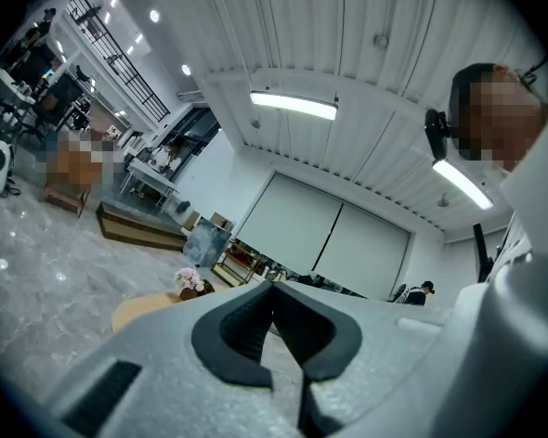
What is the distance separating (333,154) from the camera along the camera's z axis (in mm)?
2303

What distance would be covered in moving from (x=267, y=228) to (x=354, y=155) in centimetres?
219.6

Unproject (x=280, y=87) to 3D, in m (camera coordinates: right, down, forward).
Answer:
(0.094, -1.871, 1.525)

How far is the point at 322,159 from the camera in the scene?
2579 mm

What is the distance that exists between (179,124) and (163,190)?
480.8cm

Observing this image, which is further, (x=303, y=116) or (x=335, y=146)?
(x=335, y=146)

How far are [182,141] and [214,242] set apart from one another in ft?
16.673

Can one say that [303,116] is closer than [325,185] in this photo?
Yes

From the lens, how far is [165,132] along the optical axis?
4925 mm

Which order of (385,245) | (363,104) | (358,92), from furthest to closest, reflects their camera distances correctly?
(385,245), (363,104), (358,92)

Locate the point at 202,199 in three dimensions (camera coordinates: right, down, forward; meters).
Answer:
(-1.806, -0.490, 3.248)

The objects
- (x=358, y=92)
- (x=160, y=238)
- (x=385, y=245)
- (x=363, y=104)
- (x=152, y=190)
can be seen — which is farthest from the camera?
(x=152, y=190)

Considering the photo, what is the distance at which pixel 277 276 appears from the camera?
2.532 meters

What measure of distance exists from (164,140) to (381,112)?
793.9 cm

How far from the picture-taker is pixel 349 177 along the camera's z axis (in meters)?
2.637

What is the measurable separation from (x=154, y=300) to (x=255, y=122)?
8.242ft

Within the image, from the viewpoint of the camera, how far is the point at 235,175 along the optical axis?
3299 mm

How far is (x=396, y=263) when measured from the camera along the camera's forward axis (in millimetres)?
2409

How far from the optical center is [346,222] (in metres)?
2.827

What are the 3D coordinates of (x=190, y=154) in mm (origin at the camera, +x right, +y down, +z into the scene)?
(-3015, -2318, 4314)

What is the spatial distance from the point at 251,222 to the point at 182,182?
2.435 m

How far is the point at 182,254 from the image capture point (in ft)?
7.491
